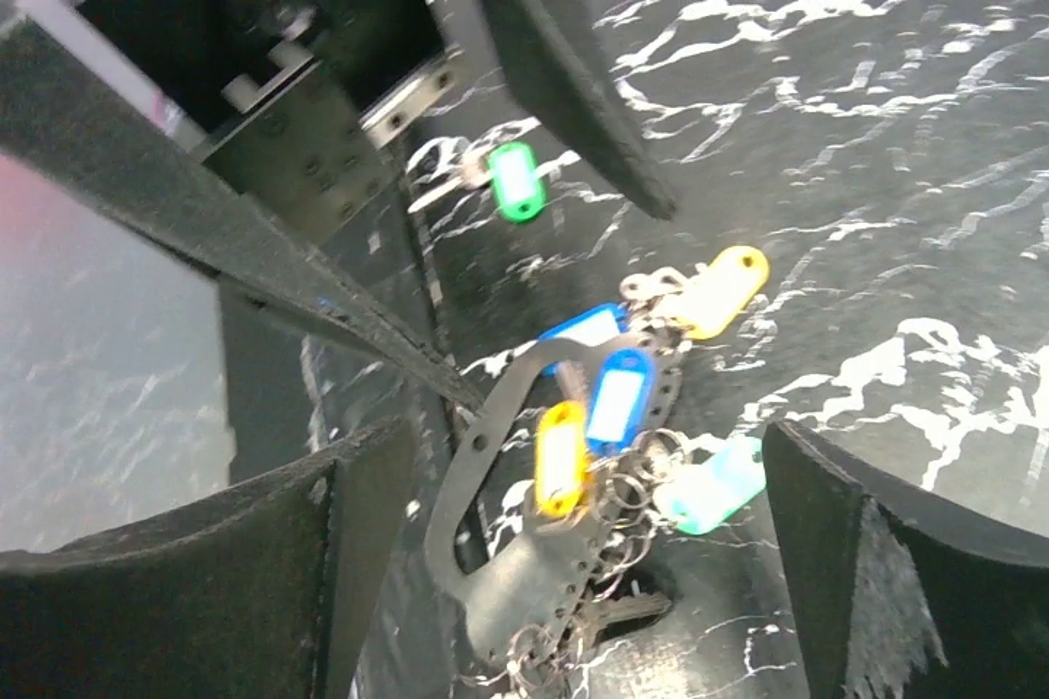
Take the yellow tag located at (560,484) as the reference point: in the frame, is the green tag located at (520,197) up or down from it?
Up.
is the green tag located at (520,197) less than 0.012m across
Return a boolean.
False
